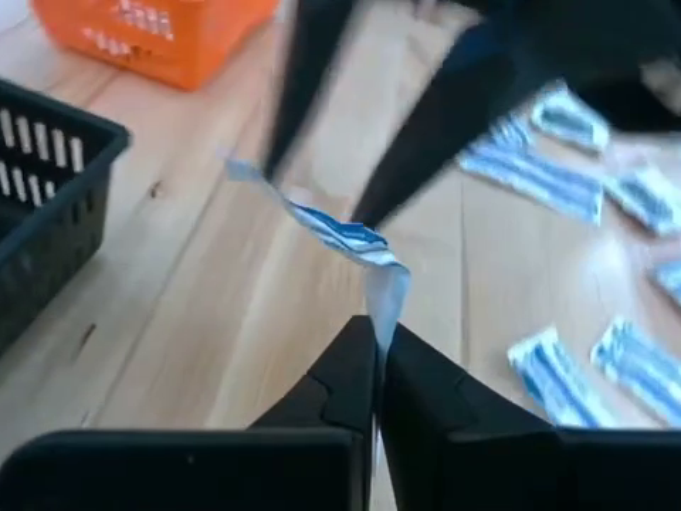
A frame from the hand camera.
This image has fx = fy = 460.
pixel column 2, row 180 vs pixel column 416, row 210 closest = Pixel column 2, row 180.
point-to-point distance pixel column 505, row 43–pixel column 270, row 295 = 5.0 in.
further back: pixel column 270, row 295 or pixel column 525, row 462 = Pixel column 270, row 295.
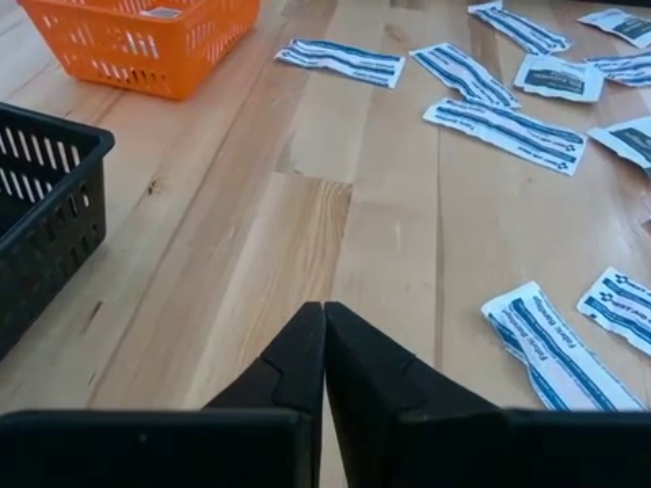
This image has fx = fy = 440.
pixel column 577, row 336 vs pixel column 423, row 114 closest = Pixel column 577, row 336.
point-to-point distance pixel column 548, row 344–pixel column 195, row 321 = 5.7 in.
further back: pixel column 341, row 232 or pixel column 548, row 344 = Pixel column 341, row 232.
